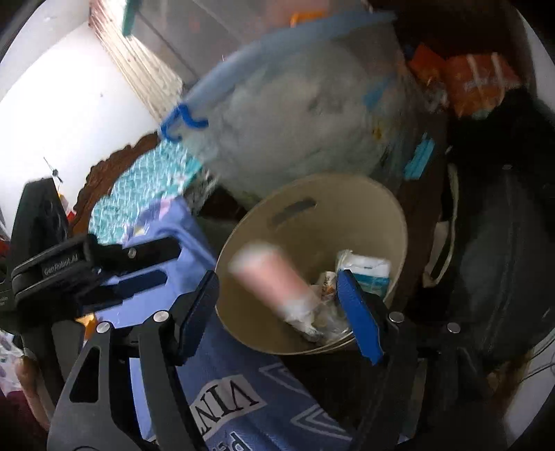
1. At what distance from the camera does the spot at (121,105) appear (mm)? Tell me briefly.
Looks like 1698 mm.
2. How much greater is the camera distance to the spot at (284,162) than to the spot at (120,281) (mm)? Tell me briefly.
154 mm, approximately.
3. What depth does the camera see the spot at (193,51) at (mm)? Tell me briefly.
283 mm from the camera.
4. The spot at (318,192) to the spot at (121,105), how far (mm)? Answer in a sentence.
I get 2677 mm.
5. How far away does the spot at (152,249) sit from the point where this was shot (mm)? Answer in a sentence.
It's roughly 121 mm from the lens.
